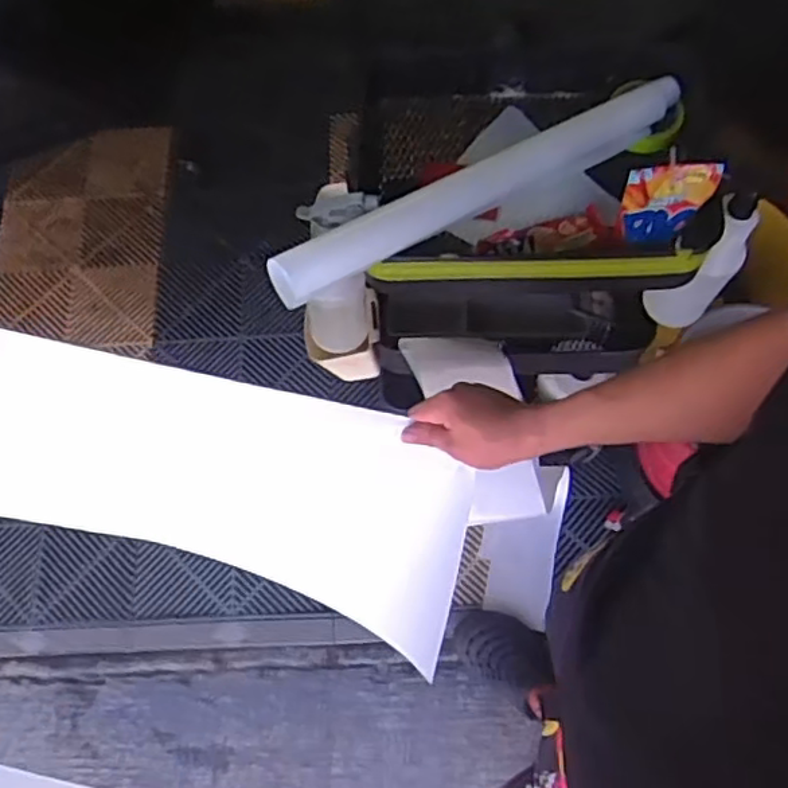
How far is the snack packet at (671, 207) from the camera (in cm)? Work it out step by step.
Endpoints: (625, 186), (720, 185)
Physical size: about 10.9 cm
Size in pixels = sqrt((720 - 625)^2 + (186 - 185)^2) = 95 px
Focal length: about 770 px
Depth = focal length * physical size / size in pixels = 770 * 10.9 / 95 = 88.3 cm
